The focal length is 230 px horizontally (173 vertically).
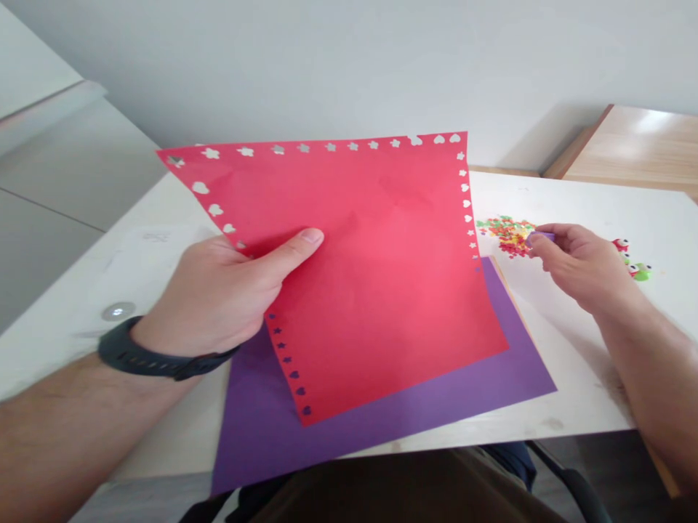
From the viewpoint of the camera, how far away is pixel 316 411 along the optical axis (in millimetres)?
222

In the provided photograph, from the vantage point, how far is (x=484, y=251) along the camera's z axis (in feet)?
0.930

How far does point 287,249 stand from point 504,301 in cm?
24.6

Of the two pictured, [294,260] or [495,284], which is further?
[495,284]

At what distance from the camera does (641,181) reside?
54.9cm

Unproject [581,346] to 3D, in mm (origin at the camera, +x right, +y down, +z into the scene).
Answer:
(262, 134, 193)

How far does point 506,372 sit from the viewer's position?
7.76 inches

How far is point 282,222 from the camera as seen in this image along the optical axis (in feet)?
0.692

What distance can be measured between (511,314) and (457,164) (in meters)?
0.231

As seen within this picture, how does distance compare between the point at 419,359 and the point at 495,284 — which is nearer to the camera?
the point at 419,359

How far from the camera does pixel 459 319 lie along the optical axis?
0.707 ft

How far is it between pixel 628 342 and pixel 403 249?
23.9cm

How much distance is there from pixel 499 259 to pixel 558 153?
853 mm

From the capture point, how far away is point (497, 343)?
210 millimetres

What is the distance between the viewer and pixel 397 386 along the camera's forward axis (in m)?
0.216

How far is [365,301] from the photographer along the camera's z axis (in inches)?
8.67

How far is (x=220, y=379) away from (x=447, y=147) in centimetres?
33.2

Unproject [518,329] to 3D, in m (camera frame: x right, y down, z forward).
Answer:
(0.191, 0.108, 0.218)

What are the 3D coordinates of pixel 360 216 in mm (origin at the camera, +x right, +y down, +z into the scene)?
(11, -54, 214)

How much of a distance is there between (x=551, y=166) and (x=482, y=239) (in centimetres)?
80.1
